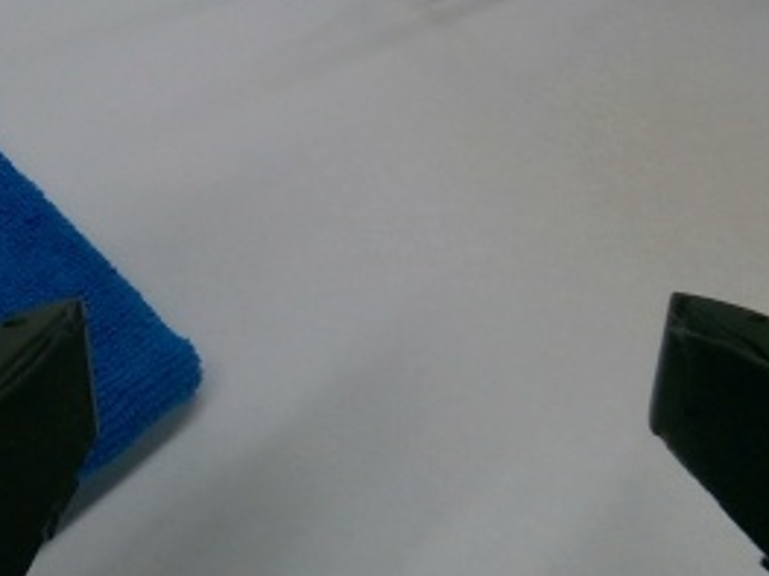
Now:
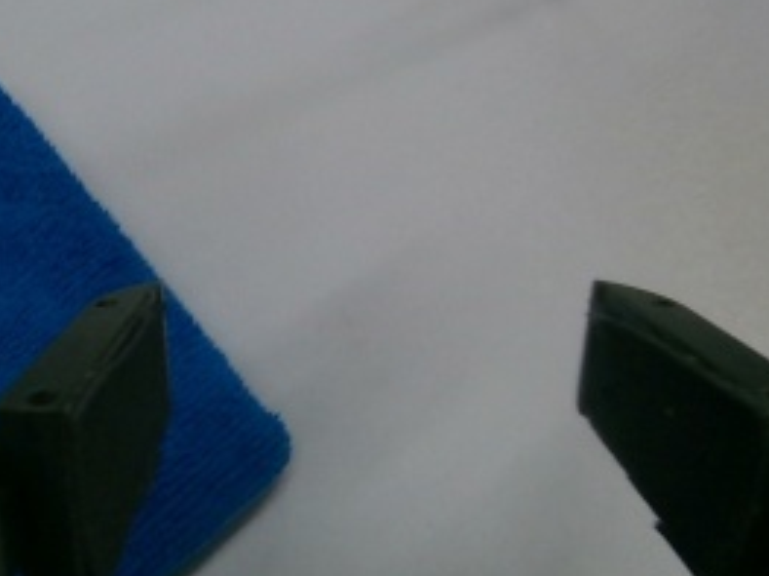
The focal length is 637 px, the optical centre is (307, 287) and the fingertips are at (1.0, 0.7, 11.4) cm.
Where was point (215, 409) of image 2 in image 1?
[128, 331]
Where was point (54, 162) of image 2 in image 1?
out of view
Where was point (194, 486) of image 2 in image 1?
[107, 393]
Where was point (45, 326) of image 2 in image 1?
out of view
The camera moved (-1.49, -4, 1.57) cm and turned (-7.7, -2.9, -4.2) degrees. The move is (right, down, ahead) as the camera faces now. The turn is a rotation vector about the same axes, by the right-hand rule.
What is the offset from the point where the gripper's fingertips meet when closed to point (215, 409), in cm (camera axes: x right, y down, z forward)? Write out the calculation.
Match in image 1: (128, 331)
Lens distortion: small
With the camera's turn undone = (128, 331) rotated by (7.7, 2.9, 4.2) degrees = (163, 233)
Disparity in y = 233 - 409 = -176 px
Pixels from centre = 233 - 287 = -54 px
Depth = (focal length * move down - pixels from centre * move ahead) / disparity = (637 * (-4) - (-54) * 1.57) / (-176) = (-2548 - (-84.78)) / (-176) = -2463.22 / (-176) = 14.0 cm
Right of the camera = (x - centre x) * depth / focal length = (215 - 307) * 14.0 / 637 = -2.0 cm
Down from the camera = (y - centre y) * depth / focal length = (409 - 287) * 14.0 / 637 = 2.7 cm
Offset = (right, down, depth) - fingertips = (-2.0, 2.7, 14.0) - (1.0, 0.7, 11.4) = (-3.0, 2.0, 2.6) cm
If I closed now, would that point be between the fingertips? no
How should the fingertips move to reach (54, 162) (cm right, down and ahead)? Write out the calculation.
Match in image 1: out of view, so can't triangulate
Depth: about 16.4 cm
Right of the camera = (x - centre x) * depth / focal length = (54 - 307) * 16.4 / 637 = -6.5 cm
Down from the camera = (y - centre y) * depth / focal length = (162 - 287) * 16.4 / 637 = -3.2 cm
Offset = (right, down, depth) - fingertips = (-6.5, -3.2, 16.4) - (1.0, 0.7, 11.4) = (-7.5, -3.9, 5.0) cm
If I closed now, would that point be between the fingertips? no
